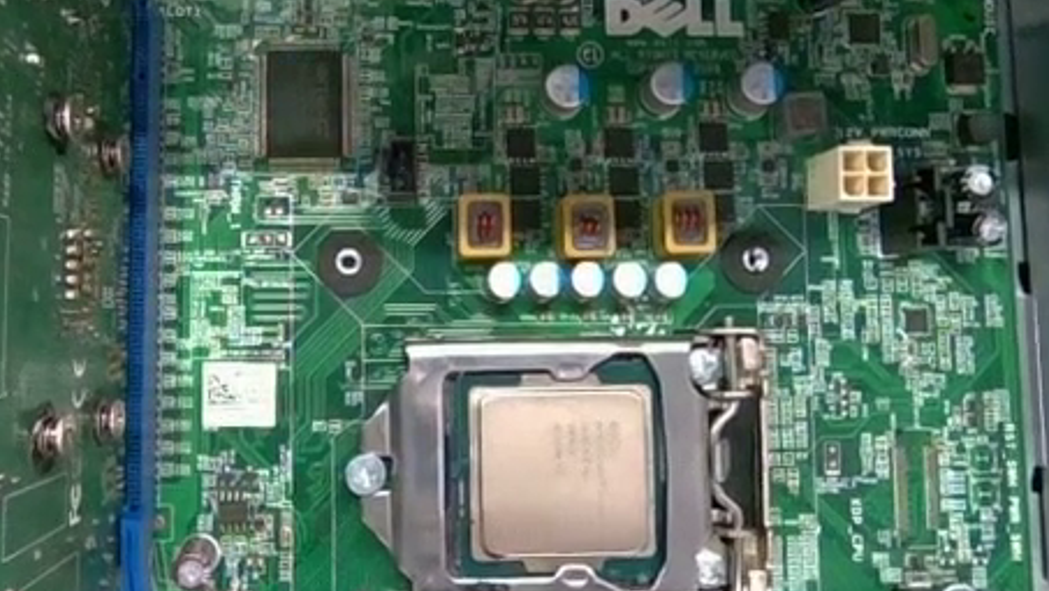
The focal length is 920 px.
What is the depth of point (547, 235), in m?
0.168
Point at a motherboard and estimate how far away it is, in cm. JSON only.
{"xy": [415, 256], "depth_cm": 16.9}
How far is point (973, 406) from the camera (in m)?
0.170
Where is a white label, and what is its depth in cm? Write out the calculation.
Pixel: (239, 390)
Edge pixels: (204, 396), (276, 396)
Span in pixels = 276 - 204 = 72 px
True span ≈ 1.3 cm
Distance from the camera = focal length · true span / span in pixels = 920 · 1.3 / 72 = 16.6 cm
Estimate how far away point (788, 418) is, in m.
0.169
